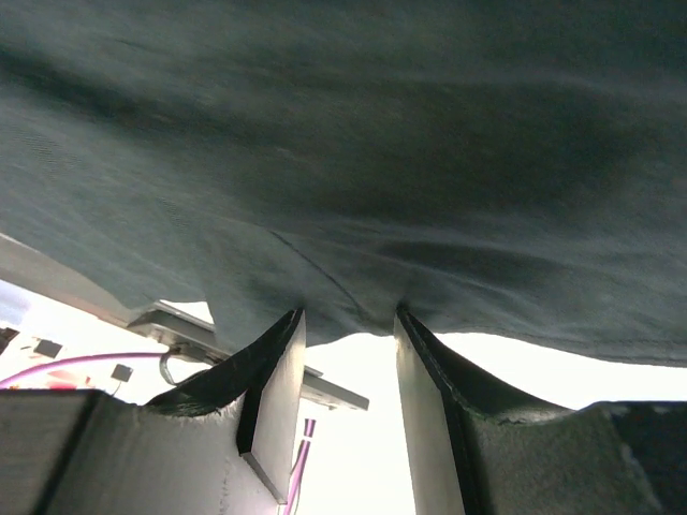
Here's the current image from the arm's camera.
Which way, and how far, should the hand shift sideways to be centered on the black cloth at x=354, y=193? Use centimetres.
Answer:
0.2 centimetres to the right
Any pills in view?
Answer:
no
